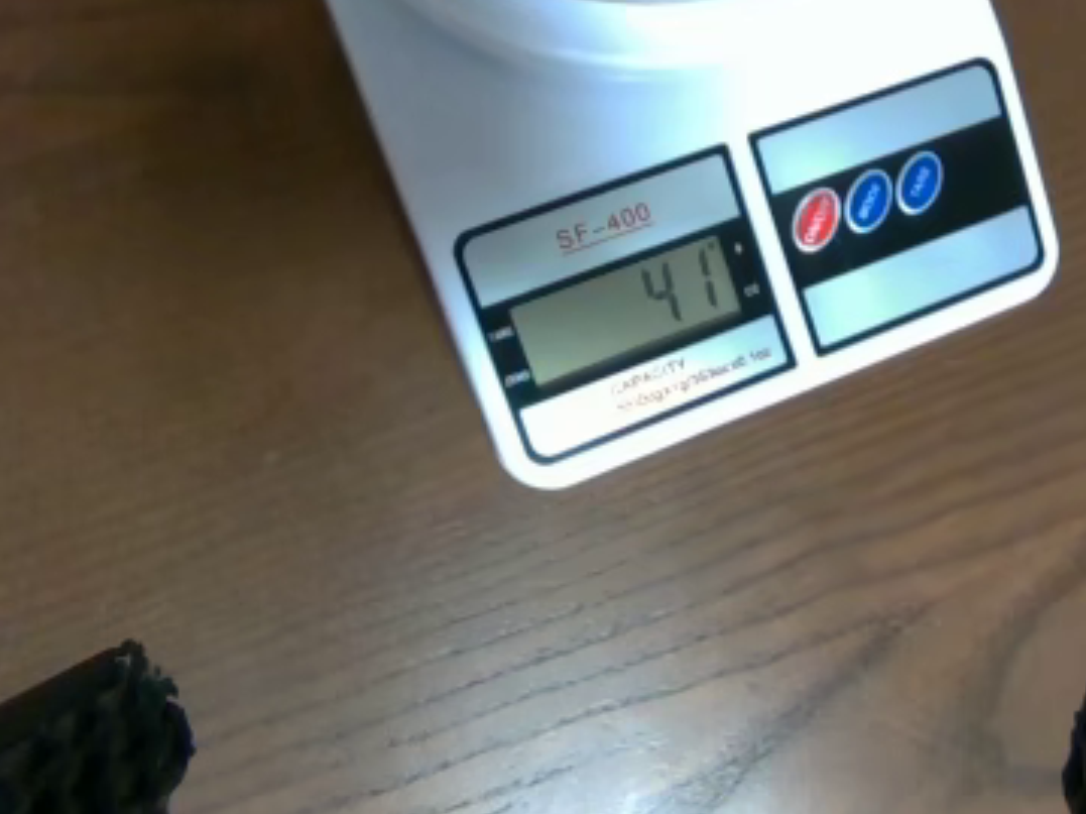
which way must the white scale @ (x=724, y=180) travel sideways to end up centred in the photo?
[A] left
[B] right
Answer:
[A] left
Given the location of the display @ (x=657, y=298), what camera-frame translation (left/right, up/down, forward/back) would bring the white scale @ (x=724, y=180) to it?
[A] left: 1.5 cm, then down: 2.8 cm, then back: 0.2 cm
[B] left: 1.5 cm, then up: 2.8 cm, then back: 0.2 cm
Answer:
[A] left: 1.5 cm, then down: 2.8 cm, then back: 0.2 cm
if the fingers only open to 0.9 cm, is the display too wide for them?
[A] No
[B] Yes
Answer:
[B] Yes
